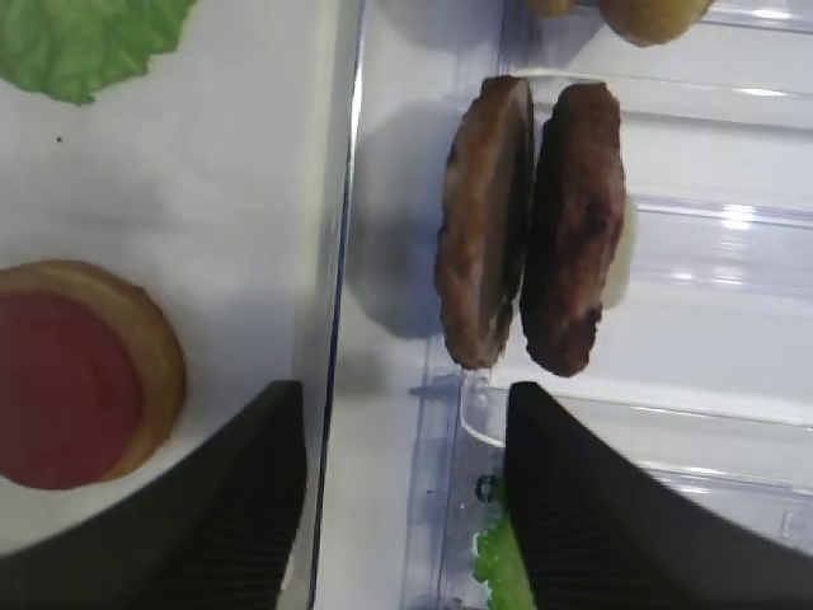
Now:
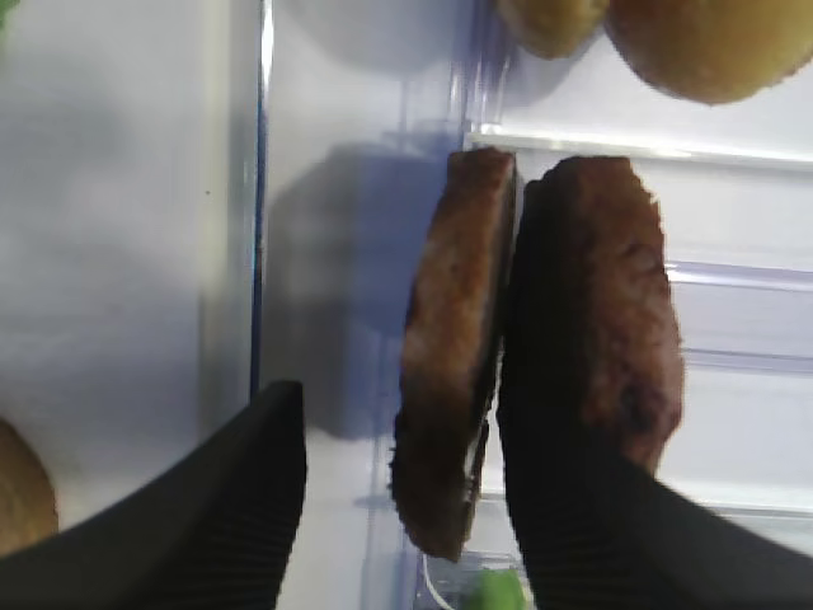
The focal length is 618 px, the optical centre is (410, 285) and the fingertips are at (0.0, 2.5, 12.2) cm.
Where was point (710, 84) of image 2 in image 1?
[650, 23]
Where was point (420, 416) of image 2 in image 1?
[454, 223]
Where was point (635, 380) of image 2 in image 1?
[592, 200]
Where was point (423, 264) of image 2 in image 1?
[460, 130]
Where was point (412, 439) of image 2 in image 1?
[449, 239]
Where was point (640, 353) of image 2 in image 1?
[596, 181]
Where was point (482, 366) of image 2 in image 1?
[497, 200]
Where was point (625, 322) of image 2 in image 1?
[587, 162]
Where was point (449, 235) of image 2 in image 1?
[476, 115]
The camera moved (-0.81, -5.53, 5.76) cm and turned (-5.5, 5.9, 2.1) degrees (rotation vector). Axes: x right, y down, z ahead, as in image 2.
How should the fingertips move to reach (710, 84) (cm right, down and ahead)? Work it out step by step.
Same point in image 1: (650, 23)
Lens distortion: small
Without the rotation = (650, 23) rotated by (5.5, -5.9, -2.1) degrees = (578, -48)
Disparity in x = 578 - 710 = -132 px
Pixels from centre = 578 - 410 = 168 px
Depth = (focal length * move right - pixels from centre * move ahead) / disparity = (618 * (-0.81) - 168 * 5.76) / (-132) = (-500.58 - 967.68) / (-132) = -1468.26 / (-132) = 11.1 cm
Right of the camera = (x - centre x) * depth / focal length = (710 - 410) * 11.1 / 618 = 5.4 cm
Down from the camera = (y - centre y) * depth / focal length = (84 - 285) * 11.1 / 618 = -3.6 cm
From the fingertips = (right, down, depth) - fingertips = (5.4, -3.6, 11.1) - (0.0, 2.5, 12.2) = (5.4, -6.1, -1.1) cm
If I closed now, would that point be between the fingertips? no
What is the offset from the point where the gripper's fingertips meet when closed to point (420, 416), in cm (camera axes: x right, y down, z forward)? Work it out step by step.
Same point in image 1: (454, 223)
Lens distortion: small
Without the rotation = (454, 223) rotated by (5.5, -5.9, -2.1) degrees = (387, 162)
Disparity in y = 162 - 416 = -254 px
Pixels from centre = 162 - 285 = -123 px
Depth = (focal length * move down - pixels from centre * move ahead) / disparity = (618 * (-5.53) - (-123) * 5.76) / (-254) = (-3417.54 - (-708.48)) / (-254) = -2709.06 / (-254) = 10.7 cm
Right of the camera = (x - centre x) * depth / focal length = (420 - 410) * 10.7 / 618 = 0.2 cm
Down from the camera = (y - centre y) * depth / focal length = (416 - 285) * 10.7 / 618 = 2.3 cm
From the fingertips = (right, down, depth) - fingertips = (0.2, 2.3, 10.7) - (0.0, 2.5, 12.2) = (0.2, -0.2, -1.5) cm
If I closed now, would that point be between the fingertips? yes
